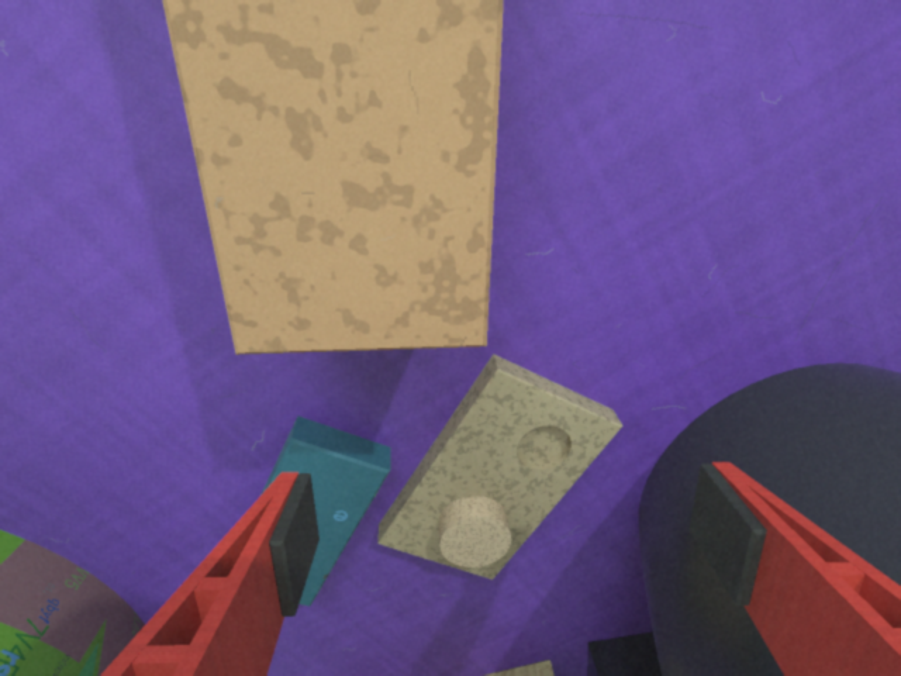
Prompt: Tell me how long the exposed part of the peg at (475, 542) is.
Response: Approximately 8 mm.

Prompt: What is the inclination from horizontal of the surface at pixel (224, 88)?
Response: Approximately 0 deg.

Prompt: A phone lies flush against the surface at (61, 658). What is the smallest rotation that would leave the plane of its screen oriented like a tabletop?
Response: Approximately 78 deg.

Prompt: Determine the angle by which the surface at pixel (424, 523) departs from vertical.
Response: Approximately 90 deg.

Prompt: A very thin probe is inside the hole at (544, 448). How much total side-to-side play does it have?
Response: Approximately 17 mm.

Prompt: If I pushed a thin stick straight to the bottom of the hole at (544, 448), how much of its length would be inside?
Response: Approximately 4 mm.

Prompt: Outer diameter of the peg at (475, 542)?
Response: Approximately 22 mm.

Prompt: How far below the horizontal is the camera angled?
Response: Approximately 62 deg.

